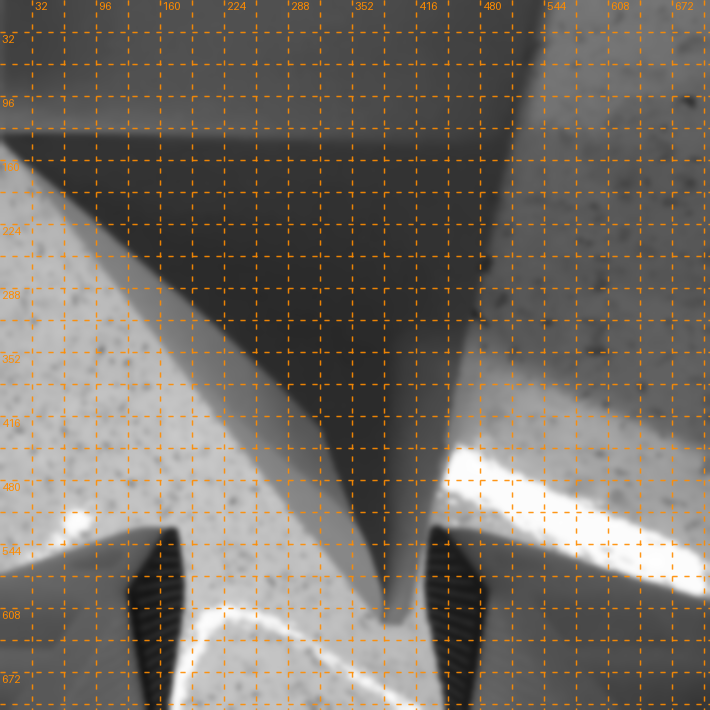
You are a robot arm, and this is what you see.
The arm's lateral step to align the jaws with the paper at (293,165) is 0.2 centimetres to the left.
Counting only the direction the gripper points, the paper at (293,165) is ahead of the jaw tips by 6.1 centimetres.
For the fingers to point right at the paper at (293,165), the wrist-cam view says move up.
